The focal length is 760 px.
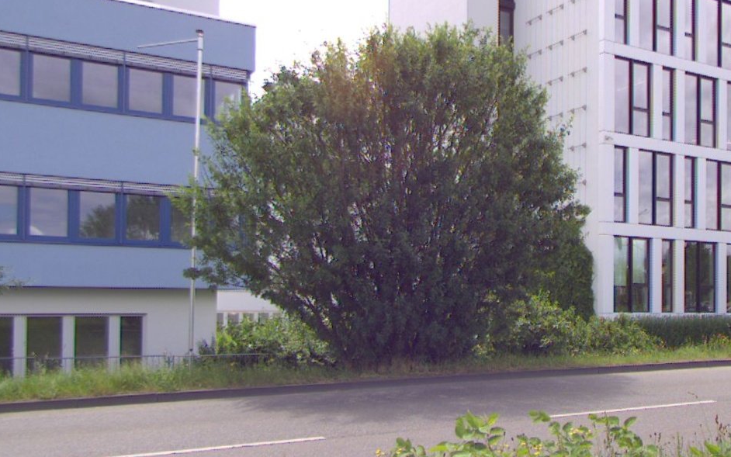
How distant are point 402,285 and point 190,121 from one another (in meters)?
12.1

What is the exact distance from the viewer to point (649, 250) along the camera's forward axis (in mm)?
31064

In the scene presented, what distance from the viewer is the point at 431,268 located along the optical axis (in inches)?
495

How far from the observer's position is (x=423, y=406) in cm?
951

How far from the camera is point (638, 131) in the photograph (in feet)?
102

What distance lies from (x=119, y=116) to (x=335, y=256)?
13.1m

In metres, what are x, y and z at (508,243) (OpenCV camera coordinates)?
(2.62, 0.26, 13.80)

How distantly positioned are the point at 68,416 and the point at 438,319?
6894 mm

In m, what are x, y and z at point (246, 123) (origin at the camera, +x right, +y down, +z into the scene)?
(-1.82, -1.54, 12.13)

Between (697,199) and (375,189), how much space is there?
901 inches

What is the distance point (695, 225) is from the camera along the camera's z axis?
32385 millimetres

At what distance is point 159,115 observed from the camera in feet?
76.6

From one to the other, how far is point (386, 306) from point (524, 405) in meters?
3.70

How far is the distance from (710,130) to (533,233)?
78.0ft

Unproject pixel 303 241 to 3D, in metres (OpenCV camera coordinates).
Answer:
(-1.06, 0.24, 13.35)

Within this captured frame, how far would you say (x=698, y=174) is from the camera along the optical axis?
32.6 m

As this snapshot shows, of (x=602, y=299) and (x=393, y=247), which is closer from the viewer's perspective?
(x=393, y=247)

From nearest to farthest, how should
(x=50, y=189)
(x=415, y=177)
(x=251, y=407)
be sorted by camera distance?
(x=251, y=407) → (x=415, y=177) → (x=50, y=189)

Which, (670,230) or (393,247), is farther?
(670,230)

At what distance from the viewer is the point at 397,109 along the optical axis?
12167 millimetres

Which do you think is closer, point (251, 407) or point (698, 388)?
point (251, 407)

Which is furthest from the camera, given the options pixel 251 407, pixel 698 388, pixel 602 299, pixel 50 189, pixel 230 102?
pixel 602 299

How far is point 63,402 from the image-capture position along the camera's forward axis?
9.95 meters
